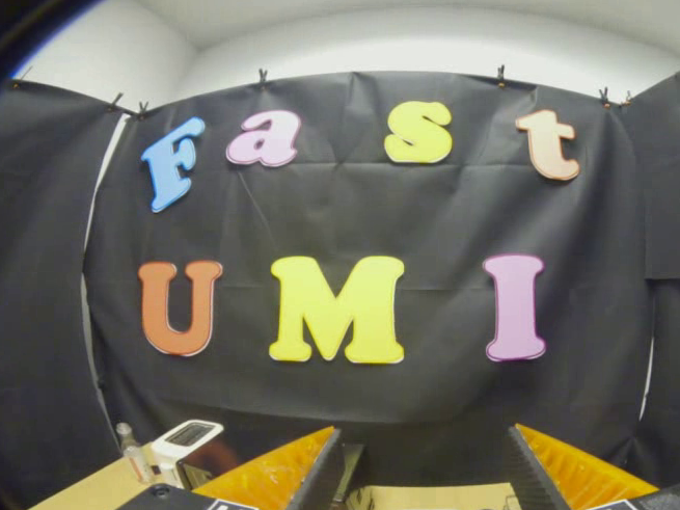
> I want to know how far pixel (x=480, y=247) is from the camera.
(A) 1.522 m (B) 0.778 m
(B)
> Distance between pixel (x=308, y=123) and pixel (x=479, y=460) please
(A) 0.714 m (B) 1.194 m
(B)
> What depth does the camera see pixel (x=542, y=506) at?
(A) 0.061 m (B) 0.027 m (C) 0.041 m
(A)
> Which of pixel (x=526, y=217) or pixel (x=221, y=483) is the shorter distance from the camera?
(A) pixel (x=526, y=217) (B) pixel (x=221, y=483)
(B)
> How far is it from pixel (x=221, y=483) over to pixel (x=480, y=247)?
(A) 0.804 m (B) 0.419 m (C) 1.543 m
(A)
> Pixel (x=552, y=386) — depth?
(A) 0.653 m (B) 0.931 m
(A)
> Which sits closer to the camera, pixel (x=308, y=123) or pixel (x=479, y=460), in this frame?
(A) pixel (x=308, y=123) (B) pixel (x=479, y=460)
(B)
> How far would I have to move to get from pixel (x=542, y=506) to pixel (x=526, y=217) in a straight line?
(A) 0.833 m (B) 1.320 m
(A)
